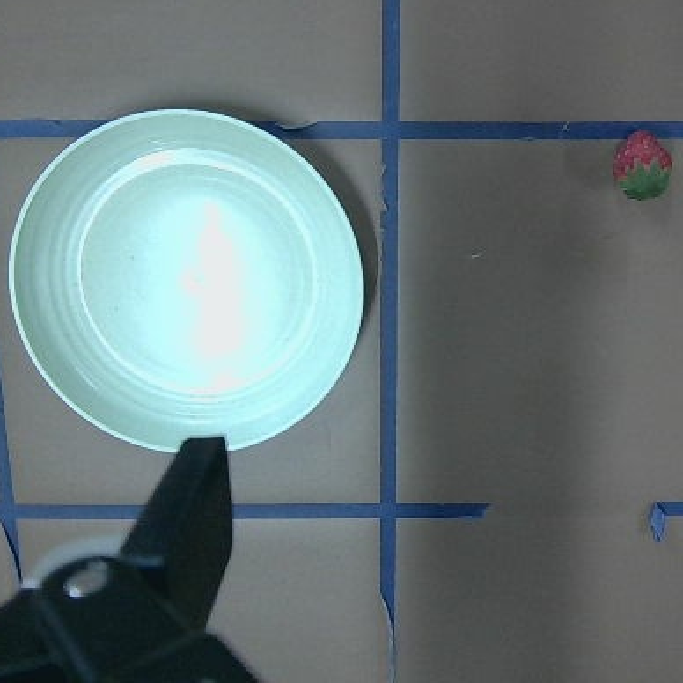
the pale mint-green plate at x=187, y=270 distance from fingertips	344 millimeters
